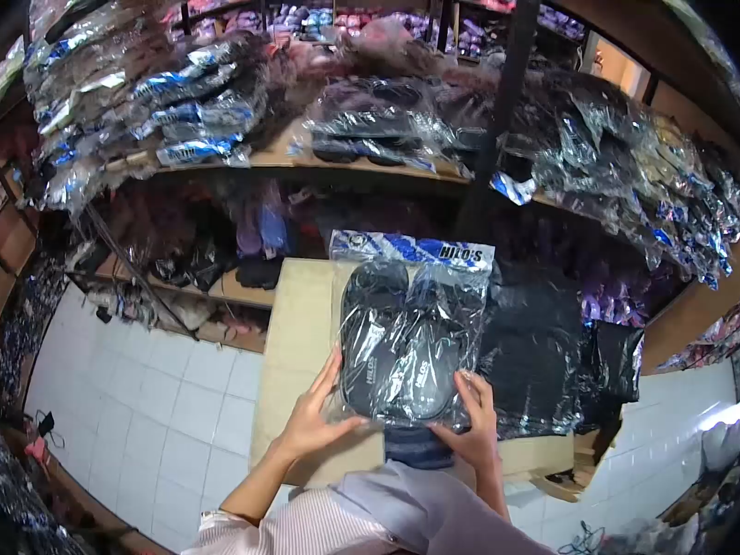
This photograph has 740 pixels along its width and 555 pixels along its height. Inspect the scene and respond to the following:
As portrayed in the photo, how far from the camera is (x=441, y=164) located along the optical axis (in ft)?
1.651

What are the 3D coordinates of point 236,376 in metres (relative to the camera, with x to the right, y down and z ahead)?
(-0.696, 0.518, 1.308)

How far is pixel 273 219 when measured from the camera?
90.8 cm

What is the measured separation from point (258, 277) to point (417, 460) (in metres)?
0.766

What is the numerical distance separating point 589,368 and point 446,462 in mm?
678

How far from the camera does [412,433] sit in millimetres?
448

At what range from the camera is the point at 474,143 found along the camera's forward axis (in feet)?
1.376

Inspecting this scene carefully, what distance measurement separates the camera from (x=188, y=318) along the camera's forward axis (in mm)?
1281

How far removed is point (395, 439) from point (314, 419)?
215mm

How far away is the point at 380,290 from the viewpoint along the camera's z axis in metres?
0.388

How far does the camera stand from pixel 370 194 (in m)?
0.951

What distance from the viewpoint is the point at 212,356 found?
1.350m

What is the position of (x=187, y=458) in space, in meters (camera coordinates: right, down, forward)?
(-0.917, 0.915, 1.000)

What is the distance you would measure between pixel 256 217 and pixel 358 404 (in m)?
0.794

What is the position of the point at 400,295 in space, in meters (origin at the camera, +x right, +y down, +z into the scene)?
(0.042, 0.025, 0.390)

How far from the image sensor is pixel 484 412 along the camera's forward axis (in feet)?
1.026
